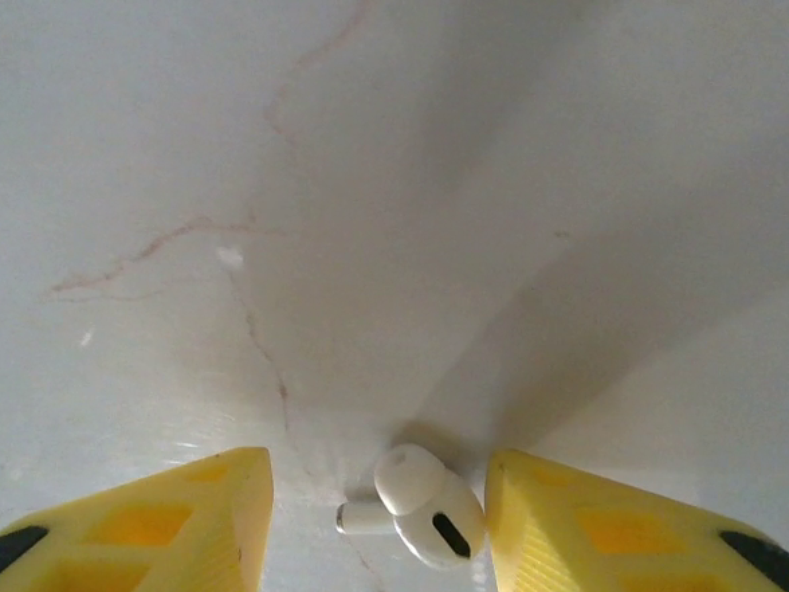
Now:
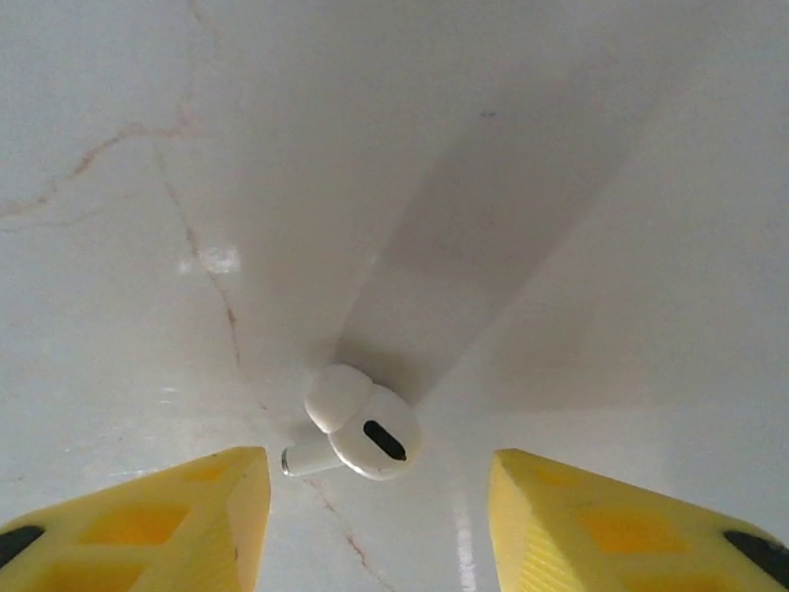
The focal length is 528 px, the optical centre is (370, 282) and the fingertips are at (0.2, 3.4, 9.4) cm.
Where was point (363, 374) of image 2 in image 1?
[436, 458]
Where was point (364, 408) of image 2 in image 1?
[435, 499]
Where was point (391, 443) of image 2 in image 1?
[457, 539]
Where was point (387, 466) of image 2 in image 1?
[448, 558]
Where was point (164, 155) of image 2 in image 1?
[229, 246]
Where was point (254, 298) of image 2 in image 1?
[308, 377]
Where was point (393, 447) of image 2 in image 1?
[459, 544]
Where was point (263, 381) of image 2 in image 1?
[312, 450]
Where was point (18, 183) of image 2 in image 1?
[86, 261]
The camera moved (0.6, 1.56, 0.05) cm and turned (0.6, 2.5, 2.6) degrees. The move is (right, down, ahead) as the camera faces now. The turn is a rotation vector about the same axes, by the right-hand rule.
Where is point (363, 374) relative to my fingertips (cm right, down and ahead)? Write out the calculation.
Match in image 1: (436, 458)
Lens distortion: small
Corrected for the turn = (436, 458) rotated by (-0.6, -2.5, -2.6) degrees = (421, 461)
Disparity in y = 461 - 374 = 87 px
Pixels from centre = 461 - 282 = 179 px
Depth = (focal length * move down - pixels from centre * move ahead) / disparity = (528 * 1.56 - 179 * 0.05) / 87 = (823.68 - 8.95) / 87 = 814.73 / 87 = 9.4 cm
Right of the camera = (x - centre x) * depth / focal length = (363 - 370) * 9.4 / 528 = -0.1 cm
Down from the camera = (y - centre y) * depth / focal length = (374 - 282) * 9.4 / 528 = 1.6 cm
Offset = (right, down, depth) - fingertips = (-0.1, 1.6, 9.4) - (0.2, 3.4, 9.4) = (-0.3, -1.8, 0.0) cm
Would the fingertips close on that exact spot? maybe
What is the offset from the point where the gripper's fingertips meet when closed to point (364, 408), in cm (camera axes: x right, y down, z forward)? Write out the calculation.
Match in image 1: (435, 499)
Lens distortion: small
Corrected for the turn = (435, 499) rotated by (-0.6, -2.5, -2.6) degrees = (422, 502)
Disparity in y = 502 - 408 = 94 px
Pixels from centre = 502 - 282 = 220 px
Depth = (focal length * move down - pixels from centre * move ahead) / disparity = (528 * 1.56 - 220 * 0.05) / 94 = (823.68 - 11) / 94 = 812.68 / 94 = 8.6 cm
Right of the camera = (x - centre x) * depth / focal length = (364 - 370) * 8.6 / 528 = -0.1 cm
Down from the camera = (y - centre y) * depth / focal length = (408 - 282) * 8.6 / 528 = 2.1 cm
Offset = (right, down, depth) - fingertips = (-0.1, 2.1, 8.6) - (0.2, 3.4, 9.4) = (-0.3, -1.3, -0.8) cm
Would the fingertips close on that exact spot? maybe
